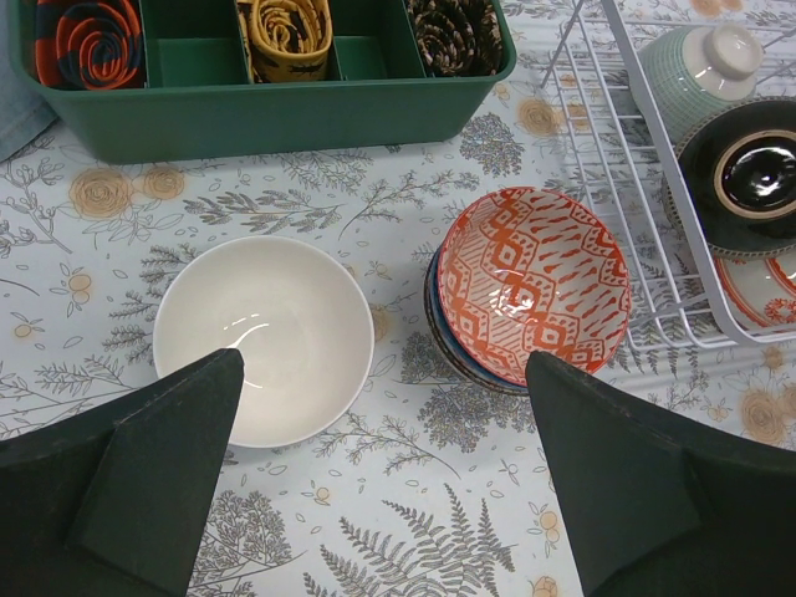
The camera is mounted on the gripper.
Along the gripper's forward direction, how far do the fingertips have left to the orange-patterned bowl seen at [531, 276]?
about 5 in

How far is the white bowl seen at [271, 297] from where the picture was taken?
about 12 in

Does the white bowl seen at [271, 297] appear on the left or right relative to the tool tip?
left

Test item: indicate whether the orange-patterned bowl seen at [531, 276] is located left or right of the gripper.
right

